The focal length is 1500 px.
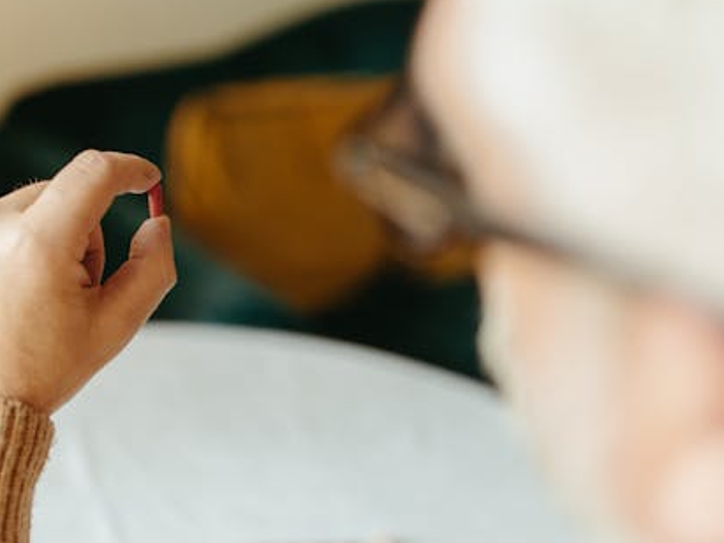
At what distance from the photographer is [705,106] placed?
0.51 metres

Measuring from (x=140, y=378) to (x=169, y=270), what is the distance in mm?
614

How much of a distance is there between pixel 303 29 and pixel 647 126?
87.9 inches

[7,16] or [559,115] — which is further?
[7,16]

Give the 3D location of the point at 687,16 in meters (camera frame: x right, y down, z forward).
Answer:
(0.11, -0.09, 0.50)

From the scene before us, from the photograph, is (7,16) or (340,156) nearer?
(340,156)

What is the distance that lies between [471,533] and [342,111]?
1262 mm

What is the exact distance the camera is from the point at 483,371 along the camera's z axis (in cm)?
238

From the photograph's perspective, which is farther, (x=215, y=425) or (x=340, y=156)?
(x=215, y=425)

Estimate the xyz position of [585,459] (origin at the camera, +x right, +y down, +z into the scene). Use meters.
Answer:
(0.09, 0.07, 0.59)

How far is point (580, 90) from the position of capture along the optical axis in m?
0.52

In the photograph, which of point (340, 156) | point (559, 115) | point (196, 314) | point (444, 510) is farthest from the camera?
point (196, 314)

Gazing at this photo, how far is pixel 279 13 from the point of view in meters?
2.78

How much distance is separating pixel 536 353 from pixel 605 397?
1.8 inches

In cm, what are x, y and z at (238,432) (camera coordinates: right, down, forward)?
(-12, 16, 151)

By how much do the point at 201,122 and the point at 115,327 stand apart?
1.50 metres

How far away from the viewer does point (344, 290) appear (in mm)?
2543

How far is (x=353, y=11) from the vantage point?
2.74m

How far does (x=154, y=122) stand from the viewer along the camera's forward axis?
2476mm

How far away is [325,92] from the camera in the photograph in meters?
2.55

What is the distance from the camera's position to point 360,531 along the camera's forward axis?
1.37 m

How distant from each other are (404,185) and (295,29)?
2.12 meters

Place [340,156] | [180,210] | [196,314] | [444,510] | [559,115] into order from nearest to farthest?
[559,115]
[340,156]
[444,510]
[196,314]
[180,210]
